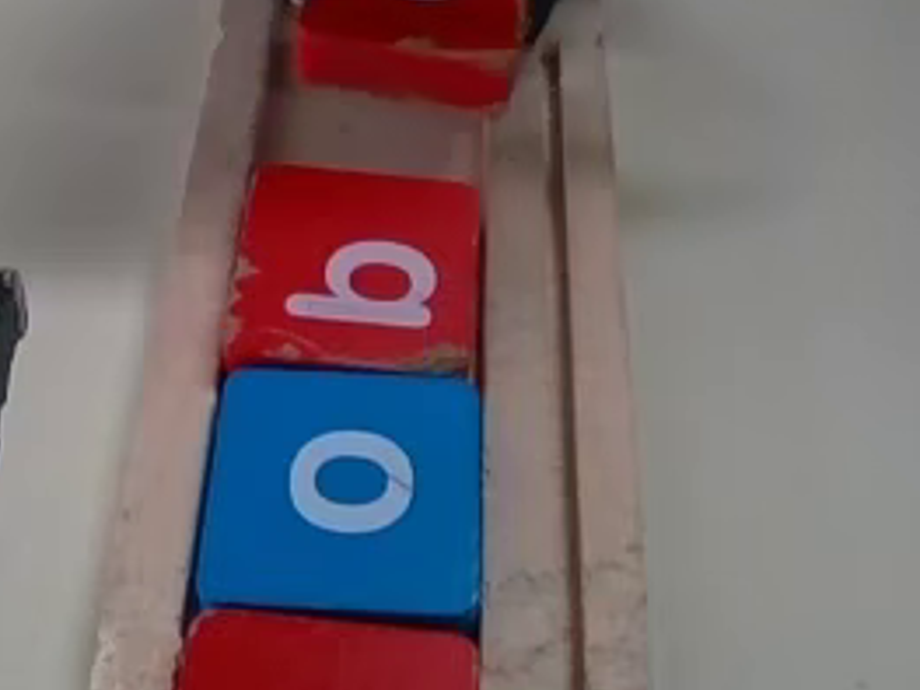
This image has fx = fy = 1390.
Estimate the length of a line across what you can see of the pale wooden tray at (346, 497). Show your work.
True size ≈ 6.0 cm
Endpoints: (124, 483), (637, 516)
Size in the image = sqrt((637 - 124)^2 + (516 - 483)^2) = 514 px
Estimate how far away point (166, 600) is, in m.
0.153
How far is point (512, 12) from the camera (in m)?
0.197
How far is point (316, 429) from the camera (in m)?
0.163
